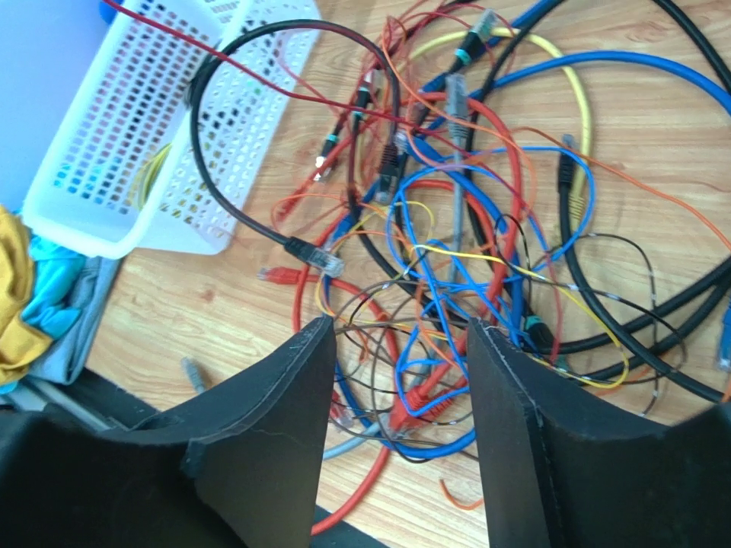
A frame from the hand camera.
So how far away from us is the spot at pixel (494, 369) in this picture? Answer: 9.9 cm
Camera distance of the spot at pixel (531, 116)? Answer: 33.6 cm
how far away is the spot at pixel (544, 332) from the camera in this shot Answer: 27.6 cm
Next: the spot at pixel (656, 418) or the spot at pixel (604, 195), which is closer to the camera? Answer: the spot at pixel (656, 418)
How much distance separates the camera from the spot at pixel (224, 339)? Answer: 45.3 cm
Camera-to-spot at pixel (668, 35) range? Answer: 29.6 cm
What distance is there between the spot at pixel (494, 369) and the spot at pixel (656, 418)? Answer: 19.0 cm
